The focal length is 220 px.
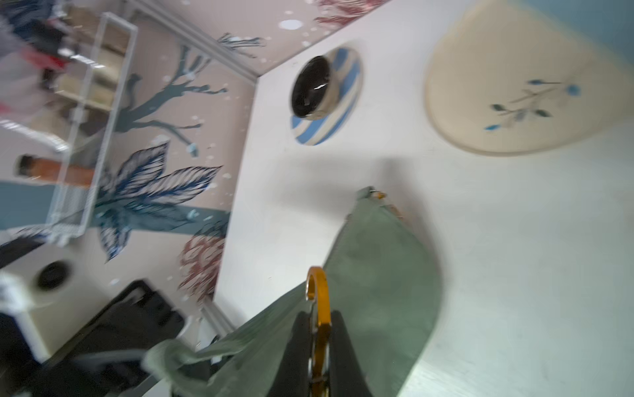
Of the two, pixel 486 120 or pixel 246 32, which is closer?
pixel 486 120

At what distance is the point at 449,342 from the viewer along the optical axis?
0.256 metres

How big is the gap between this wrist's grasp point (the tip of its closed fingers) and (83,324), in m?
0.227

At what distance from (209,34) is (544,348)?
0.904 m

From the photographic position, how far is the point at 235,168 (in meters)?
0.792

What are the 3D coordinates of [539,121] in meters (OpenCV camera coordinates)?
(0.228, -0.071, 0.229)

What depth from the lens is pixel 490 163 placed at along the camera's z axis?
25.8 cm

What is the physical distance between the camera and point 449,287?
0.872 ft

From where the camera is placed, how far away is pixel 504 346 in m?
0.224

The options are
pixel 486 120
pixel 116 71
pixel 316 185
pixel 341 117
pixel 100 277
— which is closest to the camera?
pixel 486 120

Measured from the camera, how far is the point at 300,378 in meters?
0.062

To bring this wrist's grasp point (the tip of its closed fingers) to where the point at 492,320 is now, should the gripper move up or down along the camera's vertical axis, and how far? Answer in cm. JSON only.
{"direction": "down", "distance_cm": 7.1}

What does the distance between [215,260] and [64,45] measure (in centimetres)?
60.7

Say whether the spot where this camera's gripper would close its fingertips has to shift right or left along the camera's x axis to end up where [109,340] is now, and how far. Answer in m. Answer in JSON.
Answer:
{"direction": "left", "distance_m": 0.165}

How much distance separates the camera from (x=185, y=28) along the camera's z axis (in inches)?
24.80

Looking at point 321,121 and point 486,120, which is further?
point 321,121

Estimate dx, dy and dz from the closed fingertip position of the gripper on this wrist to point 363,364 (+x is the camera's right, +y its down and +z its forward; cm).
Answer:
(4.9, 12.1, 14.9)

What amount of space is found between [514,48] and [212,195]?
2.547 feet

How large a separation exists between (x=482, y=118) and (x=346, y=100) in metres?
0.234

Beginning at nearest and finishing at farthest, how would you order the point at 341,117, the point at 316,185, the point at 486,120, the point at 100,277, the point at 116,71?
the point at 486,120 < the point at 341,117 < the point at 316,185 < the point at 116,71 < the point at 100,277

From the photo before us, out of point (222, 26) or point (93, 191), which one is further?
point (222, 26)

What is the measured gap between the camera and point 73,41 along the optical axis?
17.76 inches

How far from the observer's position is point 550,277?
0.211 metres

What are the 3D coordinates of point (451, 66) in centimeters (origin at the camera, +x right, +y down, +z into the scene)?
(18.1, -16.3, 30.0)

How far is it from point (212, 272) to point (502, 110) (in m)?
0.846

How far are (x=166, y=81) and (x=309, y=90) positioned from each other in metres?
0.461

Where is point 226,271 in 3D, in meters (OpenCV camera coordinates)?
(-0.283, 0.214, 0.683)
